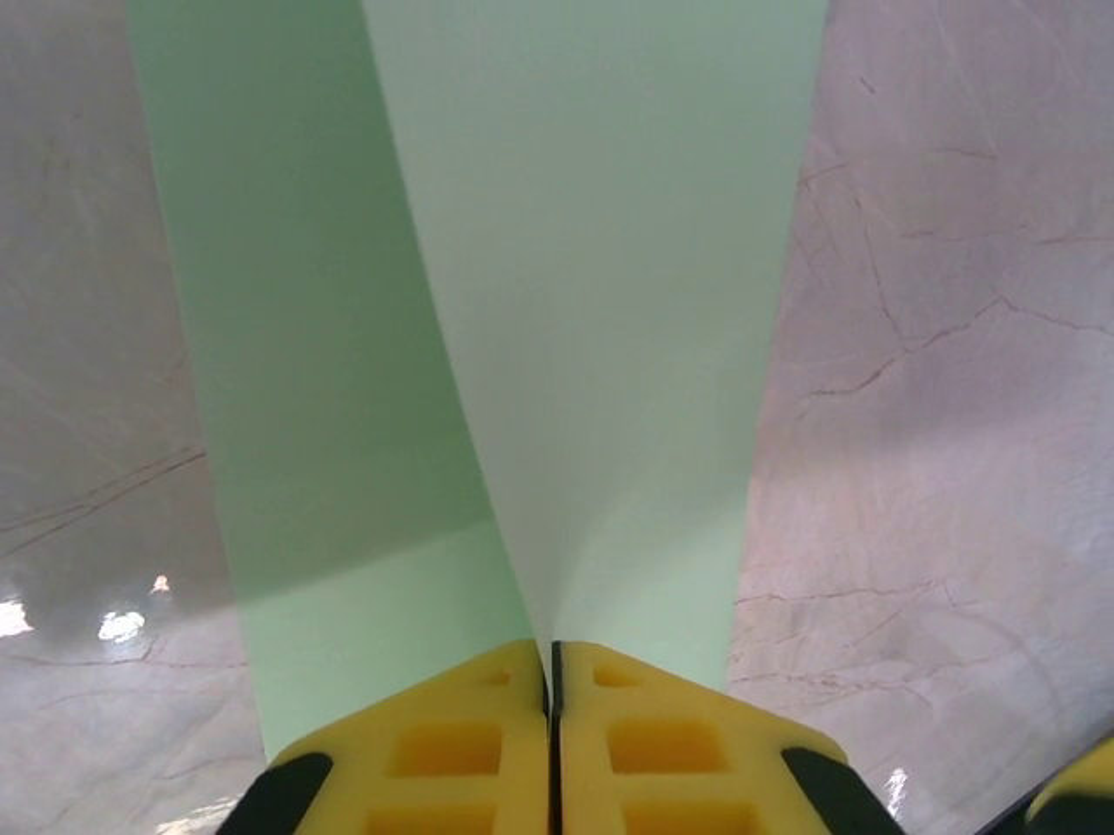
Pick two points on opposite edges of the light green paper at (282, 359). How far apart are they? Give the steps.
Real span ≈ 3.3 cm
Endpoints: (197, 377), (437, 329)
Span in the image = √((437 - 197)² + (377 - 329)²) = 245 px
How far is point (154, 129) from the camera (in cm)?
7.6
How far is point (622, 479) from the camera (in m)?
0.129
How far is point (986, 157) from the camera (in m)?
0.148
